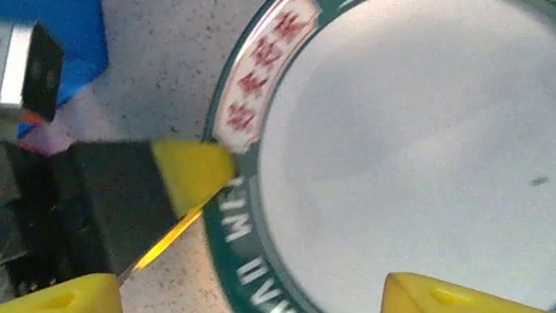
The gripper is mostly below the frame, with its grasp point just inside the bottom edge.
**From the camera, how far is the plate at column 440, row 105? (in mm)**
The distance from the camera to the plate is 192mm.

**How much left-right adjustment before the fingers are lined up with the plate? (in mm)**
Relative to the jaws, the side-to-side position of the plate is 71mm to the right.

